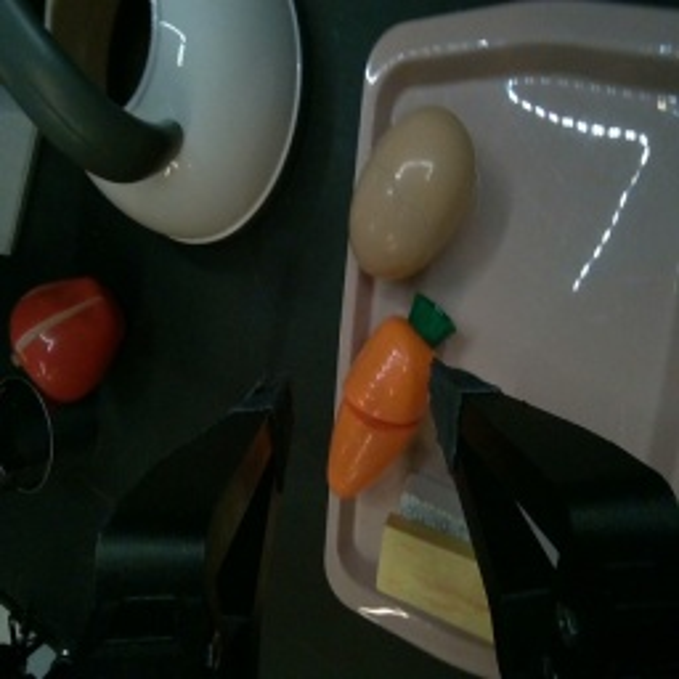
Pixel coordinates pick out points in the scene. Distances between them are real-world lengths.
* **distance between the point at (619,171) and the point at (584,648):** 14.4 cm
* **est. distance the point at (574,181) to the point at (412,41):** 7.9 cm
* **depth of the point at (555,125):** 16.8 cm
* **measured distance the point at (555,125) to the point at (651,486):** 13.1 cm
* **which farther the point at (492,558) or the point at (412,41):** The point at (412,41)
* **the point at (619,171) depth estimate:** 16.1 cm
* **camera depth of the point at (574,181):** 16.7 cm
